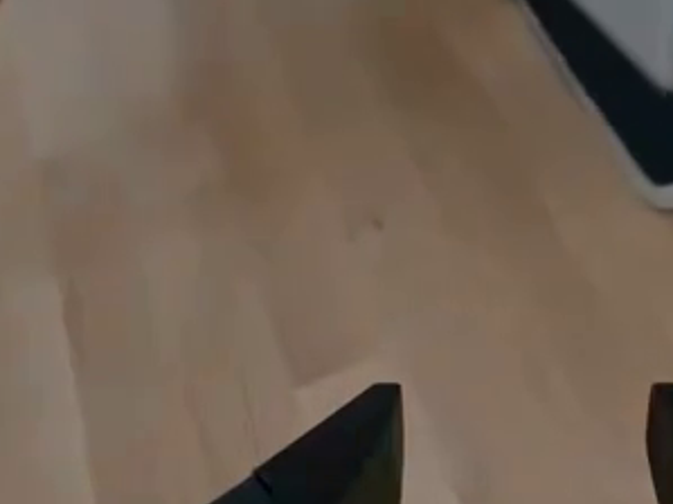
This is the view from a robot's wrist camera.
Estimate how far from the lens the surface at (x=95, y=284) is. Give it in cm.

approximately 35.2 cm

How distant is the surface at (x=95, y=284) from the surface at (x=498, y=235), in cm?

approximately 18.4 cm

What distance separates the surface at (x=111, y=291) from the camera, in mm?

approximately 349 mm

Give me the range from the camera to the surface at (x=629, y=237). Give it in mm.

approximately 303 mm

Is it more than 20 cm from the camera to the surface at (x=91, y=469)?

yep

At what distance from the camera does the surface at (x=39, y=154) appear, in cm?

approximately 40.1 cm

